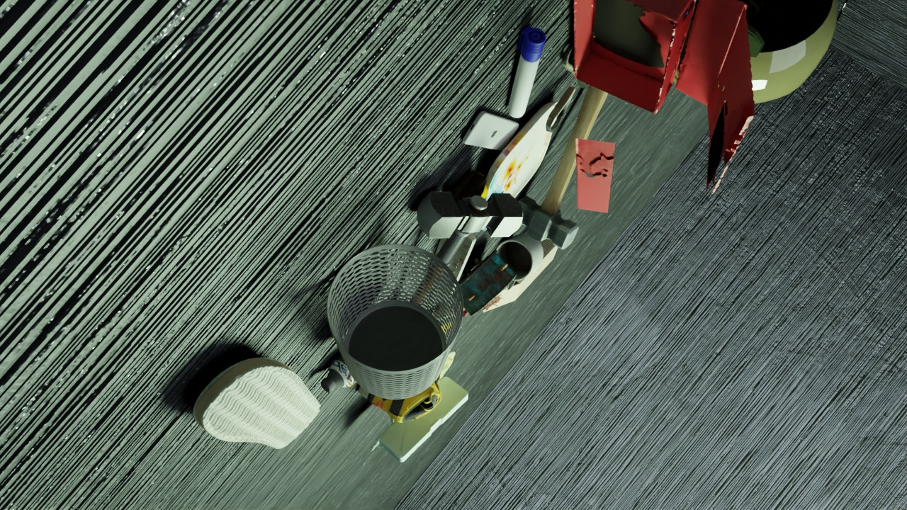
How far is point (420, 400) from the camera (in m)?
1.152
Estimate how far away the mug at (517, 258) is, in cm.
131.8
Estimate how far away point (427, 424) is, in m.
1.255
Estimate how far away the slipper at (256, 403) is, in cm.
76.5
